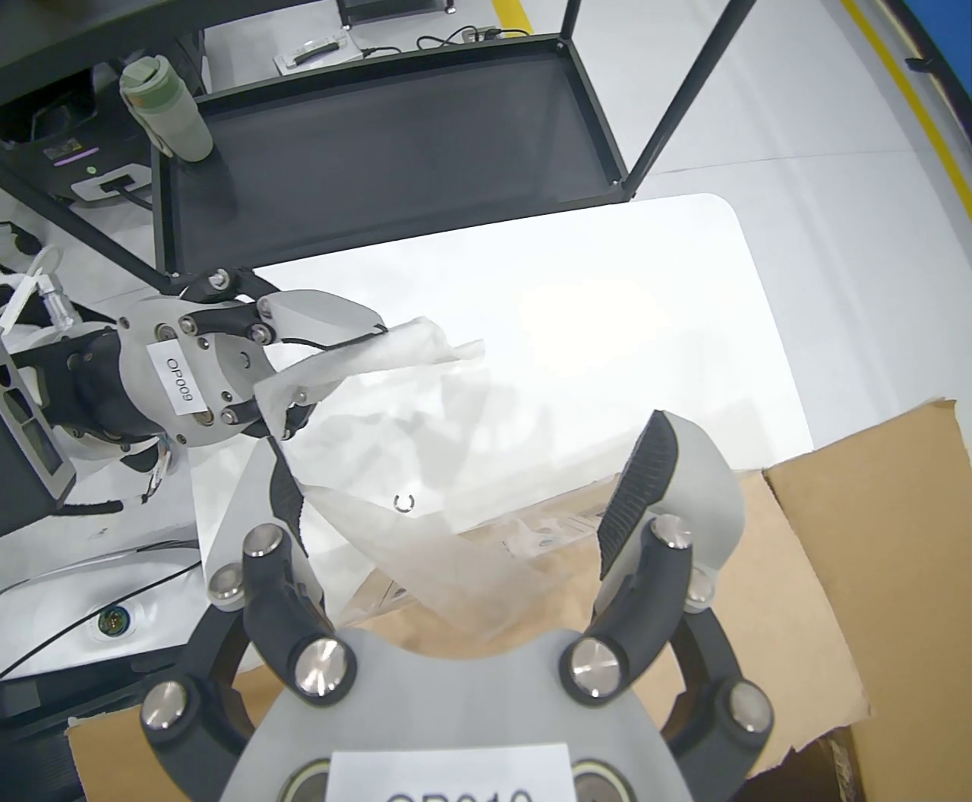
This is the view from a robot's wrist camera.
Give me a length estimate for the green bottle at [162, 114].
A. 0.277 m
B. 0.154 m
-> B
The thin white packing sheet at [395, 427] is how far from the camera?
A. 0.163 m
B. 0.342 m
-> B
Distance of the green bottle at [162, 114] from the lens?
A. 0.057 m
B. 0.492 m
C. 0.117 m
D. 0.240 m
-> B
